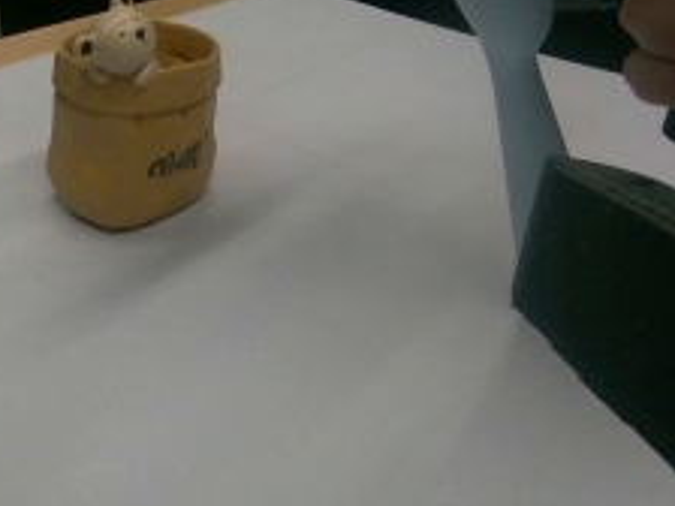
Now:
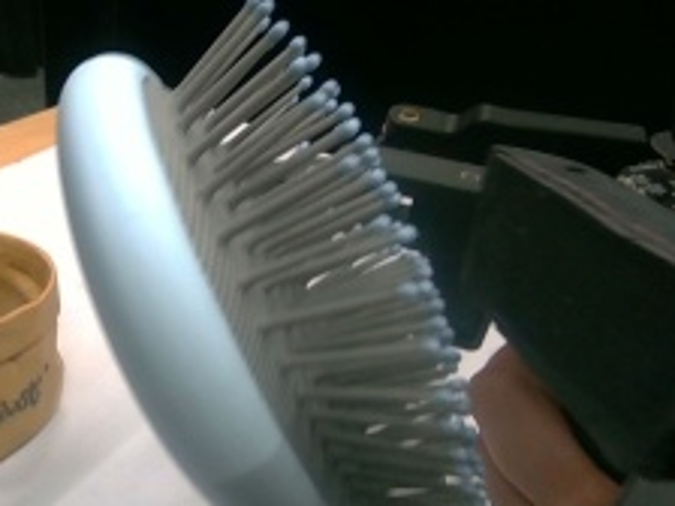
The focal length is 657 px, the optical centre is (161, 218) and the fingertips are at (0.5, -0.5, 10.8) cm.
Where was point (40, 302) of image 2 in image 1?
[208, 63]
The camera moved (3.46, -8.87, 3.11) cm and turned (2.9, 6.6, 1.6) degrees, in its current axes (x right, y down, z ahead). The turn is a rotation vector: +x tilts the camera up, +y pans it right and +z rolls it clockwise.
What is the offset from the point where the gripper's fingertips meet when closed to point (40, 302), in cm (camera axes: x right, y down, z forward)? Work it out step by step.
Same point in image 1: (208, 63)
Lens distortion: small
With the camera's turn undone = (208, 63) rotated by (-2.9, -6.6, -1.6) degrees = (128, 98)
Disparity in y = 98 − 302 = -204 px
Pixels from centre = 98 − 218 = -120 px
Depth = (focal length × move down − pixels from centre × move ahead) ÷ disparity = (657 × (-8.87) − (-120) × 3.11) ÷ (-204) = (-5827.59 − (-373.2)) ÷ (-204) = -5454.39 ÷ (-204) = 26.7 cm
Right of the camera = (x − centre x) × depth ÷ focal length = (40 − 161) × 26.7 ÷ 657 = -4.9 cm
Down from the camera = (y − centre y) × depth ÷ focal length = (302 − 218) × 26.7 ÷ 657 = 3.4 cm
Offset = (right, down, depth) − fingertips = (-4.9, 3.4, 26.7) − (0.5, -0.5, 10.8) = (-5.4, 3.9, 15.9) cm
Would closing now pinch that exact spot? no
